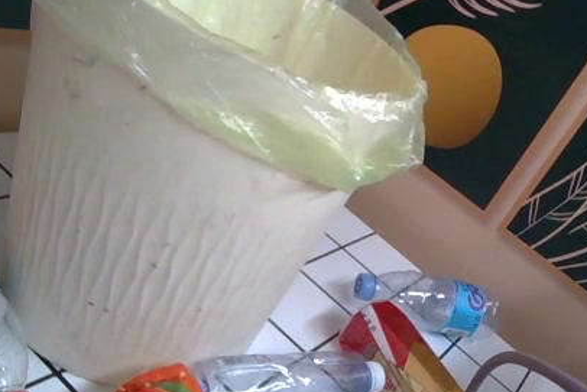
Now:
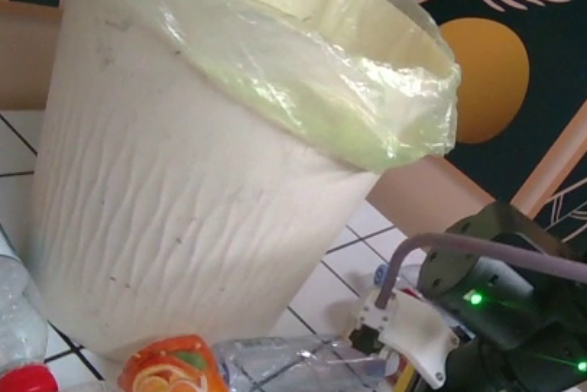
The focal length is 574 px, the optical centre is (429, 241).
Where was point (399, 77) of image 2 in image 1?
[363, 103]
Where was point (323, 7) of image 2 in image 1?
[292, 25]
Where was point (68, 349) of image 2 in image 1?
[50, 373]
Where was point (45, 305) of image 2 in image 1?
[25, 331]
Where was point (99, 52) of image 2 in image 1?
[67, 87]
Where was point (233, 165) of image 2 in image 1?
[204, 192]
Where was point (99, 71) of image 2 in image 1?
[68, 105]
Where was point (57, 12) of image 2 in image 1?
[27, 34]
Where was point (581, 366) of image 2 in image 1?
moved
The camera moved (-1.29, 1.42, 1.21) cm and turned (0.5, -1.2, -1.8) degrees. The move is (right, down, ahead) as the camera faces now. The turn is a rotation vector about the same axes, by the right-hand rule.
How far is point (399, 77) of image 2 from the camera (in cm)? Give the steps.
In image 1: (363, 103)
Lens distortion: small
With the camera's turn undone = (363, 103) rotated by (-0.5, 1.2, 1.8) degrees = (380, 107)
Disparity in y = 107 - 77 = 30 px
Pixels from centre = 107 - 241 = -134 px
Depth = (focal length * move down - pixels from centre * move ahead) / disparity = (574 * 1.42 - (-134) * 1.21) / 30 = (815.08 - (-162.14)) / 30 = 977.22 / 30 = 32.6 cm
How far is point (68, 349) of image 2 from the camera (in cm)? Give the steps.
In image 1: (50, 373)
Lens distortion: small
With the camera's turn undone = (50, 373) rotated by (-0.5, 1.2, 1.8) degrees = (62, 365)
Disparity in y = 365 - 349 = 16 px
Pixels from centre = 365 - 241 = 124 px
Depth = (focal length * move down - pixels from centre * move ahead) / disparity = (574 * 1.42 - 124 * 1.21) / 16 = (815.08 - 150.04) / 16 = 665.04 / 16 = 41.6 cm
